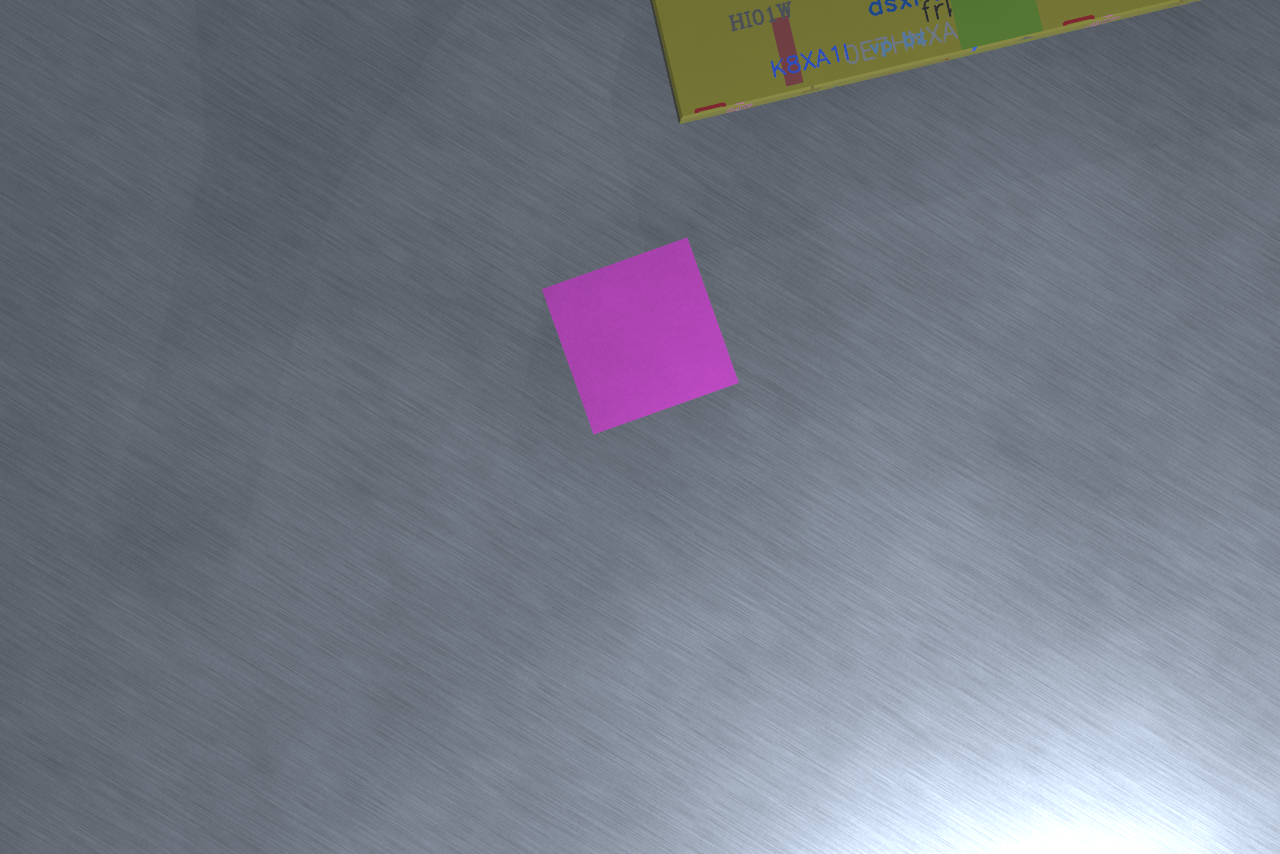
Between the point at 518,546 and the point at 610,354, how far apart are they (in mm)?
74

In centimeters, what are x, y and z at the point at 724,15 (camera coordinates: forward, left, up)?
(104.2, -2.3, 11.1)

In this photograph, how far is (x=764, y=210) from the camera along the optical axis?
3.538ft

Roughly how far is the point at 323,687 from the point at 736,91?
204 millimetres

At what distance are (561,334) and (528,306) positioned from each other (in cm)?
4.3

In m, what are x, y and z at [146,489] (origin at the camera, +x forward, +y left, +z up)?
(1.081, 0.138, -0.018)

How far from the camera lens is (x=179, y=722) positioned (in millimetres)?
1084

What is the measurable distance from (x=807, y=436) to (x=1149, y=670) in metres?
0.117

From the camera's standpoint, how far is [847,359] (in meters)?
1.080

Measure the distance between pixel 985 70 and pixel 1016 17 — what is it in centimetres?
3.6

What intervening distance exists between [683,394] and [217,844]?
0.188m

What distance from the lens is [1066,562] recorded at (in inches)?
42.62

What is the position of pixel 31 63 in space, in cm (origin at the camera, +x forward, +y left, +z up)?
(107.6, 17.0, 10.1)

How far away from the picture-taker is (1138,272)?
107.9cm

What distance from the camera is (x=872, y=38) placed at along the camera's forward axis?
3.421 ft

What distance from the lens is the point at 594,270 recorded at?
3.404 feet

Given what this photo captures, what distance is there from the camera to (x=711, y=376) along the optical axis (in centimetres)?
103.9

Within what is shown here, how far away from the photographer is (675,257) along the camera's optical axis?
3.403 feet
